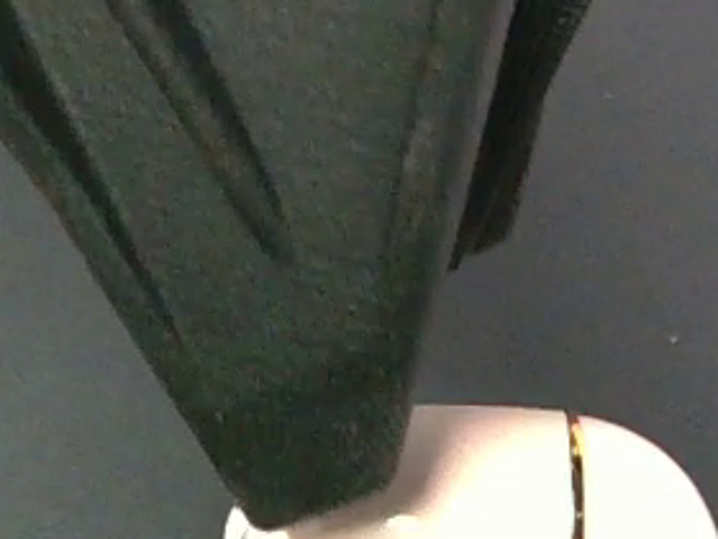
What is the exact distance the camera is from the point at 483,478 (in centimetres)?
9.9

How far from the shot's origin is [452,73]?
2.94 inches

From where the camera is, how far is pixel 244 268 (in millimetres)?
81

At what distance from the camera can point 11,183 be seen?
0.363 metres

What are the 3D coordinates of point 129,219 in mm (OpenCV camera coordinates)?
(-17, -4, 83)

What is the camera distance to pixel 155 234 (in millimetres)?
82

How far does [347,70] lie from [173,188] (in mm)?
16

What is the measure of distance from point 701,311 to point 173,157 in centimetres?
38.0

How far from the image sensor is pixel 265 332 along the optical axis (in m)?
0.082

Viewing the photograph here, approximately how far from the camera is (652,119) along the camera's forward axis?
18.36 inches

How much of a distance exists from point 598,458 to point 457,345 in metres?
0.290

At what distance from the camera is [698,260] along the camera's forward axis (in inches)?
17.29

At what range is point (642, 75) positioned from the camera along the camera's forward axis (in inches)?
18.72

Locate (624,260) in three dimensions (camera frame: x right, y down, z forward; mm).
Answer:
(104, -4, 429)

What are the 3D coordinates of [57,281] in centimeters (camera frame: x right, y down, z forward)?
(-9.2, 0.3, 35.5)

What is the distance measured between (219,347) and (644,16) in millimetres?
451
